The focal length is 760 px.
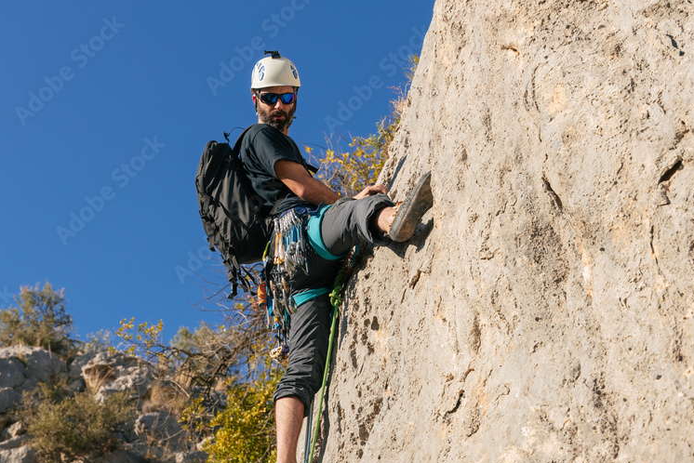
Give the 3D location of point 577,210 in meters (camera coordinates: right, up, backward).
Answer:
(0.84, 0.08, -2.84)

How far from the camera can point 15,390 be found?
45.7 feet

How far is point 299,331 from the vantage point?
175 inches

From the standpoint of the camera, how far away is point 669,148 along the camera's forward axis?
2594 millimetres

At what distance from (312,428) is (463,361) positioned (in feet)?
4.88

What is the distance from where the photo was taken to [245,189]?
480 cm

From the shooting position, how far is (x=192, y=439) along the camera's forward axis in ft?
33.2

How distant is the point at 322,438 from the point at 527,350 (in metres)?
1.78

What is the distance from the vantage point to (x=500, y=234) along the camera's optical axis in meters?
3.11

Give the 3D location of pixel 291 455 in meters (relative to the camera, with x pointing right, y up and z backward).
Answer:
(-0.30, -1.22, -4.14)

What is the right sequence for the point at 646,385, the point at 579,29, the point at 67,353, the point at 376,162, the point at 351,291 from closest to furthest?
1. the point at 646,385
2. the point at 579,29
3. the point at 351,291
4. the point at 376,162
5. the point at 67,353

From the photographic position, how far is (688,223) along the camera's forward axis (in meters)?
2.48

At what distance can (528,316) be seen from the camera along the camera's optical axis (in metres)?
2.96

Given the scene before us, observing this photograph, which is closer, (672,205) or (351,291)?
(672,205)

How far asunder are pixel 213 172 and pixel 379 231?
1352 mm

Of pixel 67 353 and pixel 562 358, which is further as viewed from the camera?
pixel 67 353

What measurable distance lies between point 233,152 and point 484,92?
78.8 inches

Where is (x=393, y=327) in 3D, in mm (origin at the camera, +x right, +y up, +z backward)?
(246, -506, -4021)

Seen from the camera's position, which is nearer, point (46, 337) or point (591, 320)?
point (591, 320)

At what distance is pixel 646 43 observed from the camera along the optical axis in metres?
2.83

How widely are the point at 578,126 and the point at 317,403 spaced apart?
240 cm

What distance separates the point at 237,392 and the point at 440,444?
19.4ft

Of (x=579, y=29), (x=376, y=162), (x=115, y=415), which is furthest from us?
(x=115, y=415)
